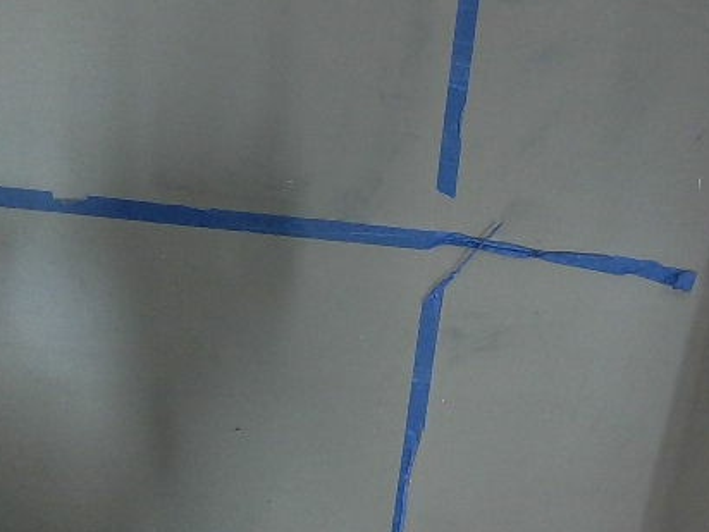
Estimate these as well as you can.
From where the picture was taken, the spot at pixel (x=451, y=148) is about 39.1cm away.
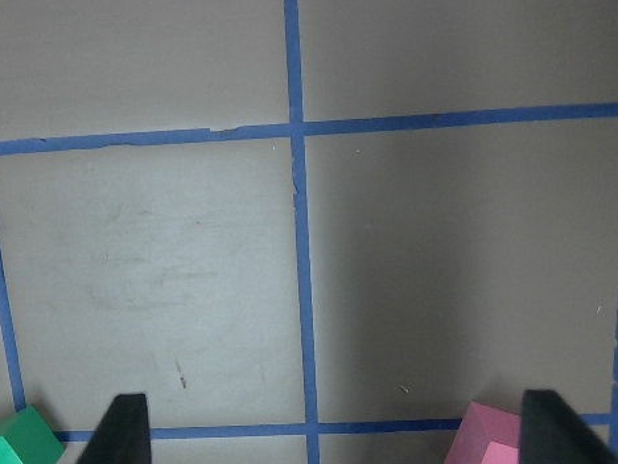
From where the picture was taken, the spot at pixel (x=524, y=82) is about 44.0cm away.
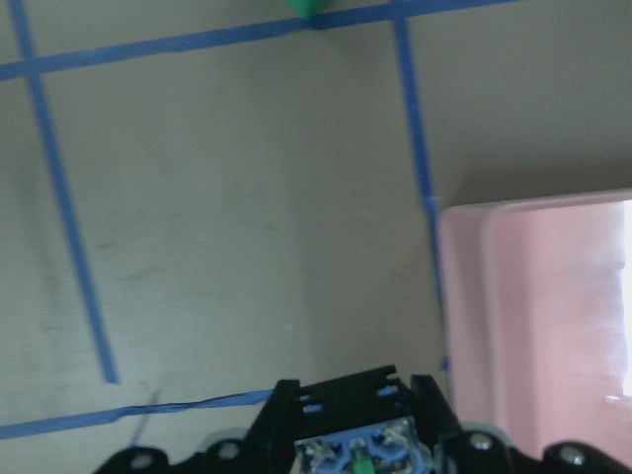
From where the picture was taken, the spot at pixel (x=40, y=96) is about 29.1cm away.
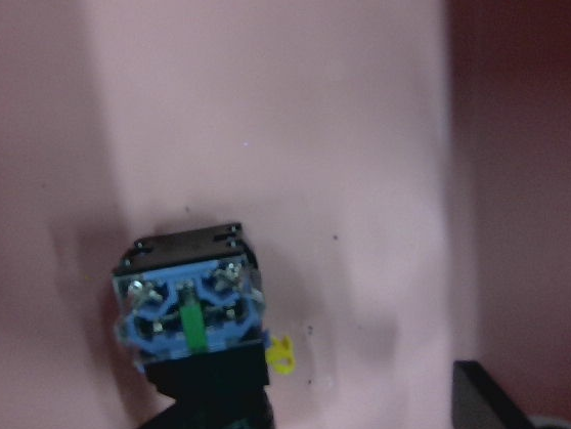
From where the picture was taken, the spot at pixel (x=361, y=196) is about 14.7cm away.
